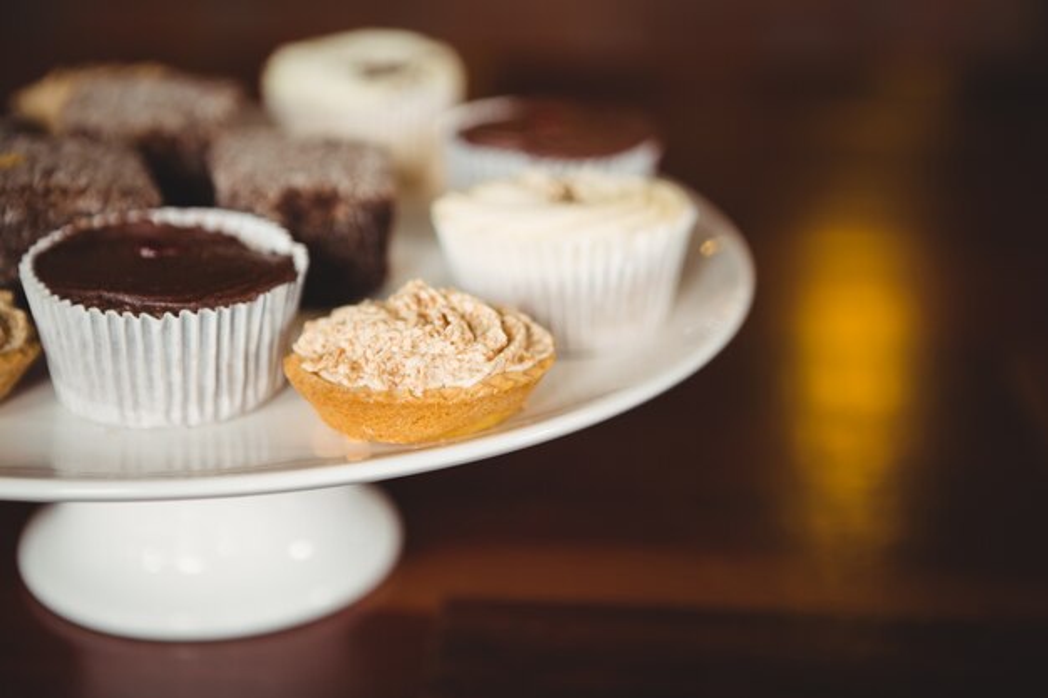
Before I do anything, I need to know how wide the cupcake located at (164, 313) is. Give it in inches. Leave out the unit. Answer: 2.5
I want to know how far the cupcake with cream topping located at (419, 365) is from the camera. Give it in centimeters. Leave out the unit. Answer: 50.8
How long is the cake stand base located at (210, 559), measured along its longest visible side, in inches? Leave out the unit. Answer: 3.9
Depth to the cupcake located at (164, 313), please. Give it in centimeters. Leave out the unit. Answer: 51.1
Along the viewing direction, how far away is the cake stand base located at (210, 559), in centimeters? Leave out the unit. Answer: 55.0
